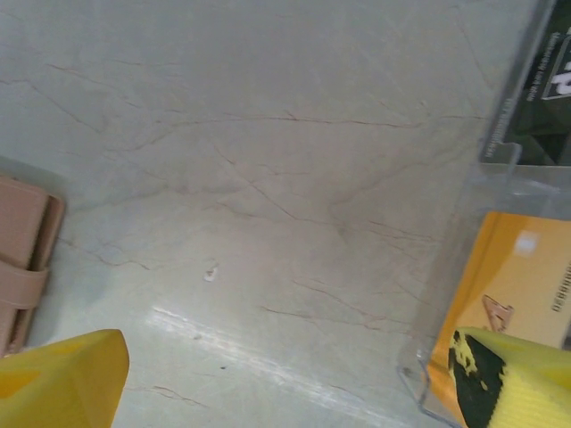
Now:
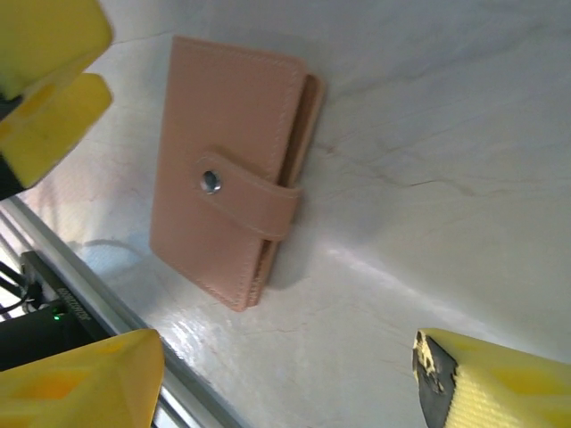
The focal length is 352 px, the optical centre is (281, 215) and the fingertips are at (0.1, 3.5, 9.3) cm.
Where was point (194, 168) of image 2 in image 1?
out of view
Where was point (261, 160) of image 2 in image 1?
[15, 254]
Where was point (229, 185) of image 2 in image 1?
out of view
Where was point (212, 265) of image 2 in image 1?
out of view
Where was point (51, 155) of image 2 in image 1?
out of view
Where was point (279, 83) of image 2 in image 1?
[26, 203]
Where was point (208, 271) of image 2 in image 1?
out of view
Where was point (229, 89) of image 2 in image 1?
out of view
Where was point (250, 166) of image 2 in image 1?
[6, 257]
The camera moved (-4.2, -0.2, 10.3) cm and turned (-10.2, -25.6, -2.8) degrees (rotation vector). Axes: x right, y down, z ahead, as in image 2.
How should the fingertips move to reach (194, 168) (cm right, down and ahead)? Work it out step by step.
In image 1: out of view, so can't triangulate
Depth by eye ≈ 15.0 cm
Right of the camera = (x - centre x) * depth / focal length = (194 - 281) * 15.0 / 352 = -3.7 cm
Down from the camera = (y - centre y) * depth / focal length = (168 - 215) * 15.0 / 352 = -2.0 cm
Offset = (right, down, depth) - fingertips = (-3.7, -2.0, 15.0) - (0.1, 3.5, 9.3) = (-3.8, -5.5, 5.7) cm
If I closed now, would that point be between the fingertips? no
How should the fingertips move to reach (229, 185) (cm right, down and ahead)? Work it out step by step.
In image 1: out of view, so can't triangulate
Depth by eye ≈ 13.7 cm
Right of the camera = (x - centre x) * depth / focal length = (229 - 281) * 13.7 / 352 = -2.0 cm
Down from the camera = (y - centre y) * depth / focal length = (185 - 215) * 13.7 / 352 = -1.2 cm
Offset = (right, down, depth) - fingertips = (-2.0, -1.2, 13.7) - (0.1, 3.5, 9.3) = (-2.1, -4.7, 4.4) cm
If I closed now, would that point be between the fingertips? no
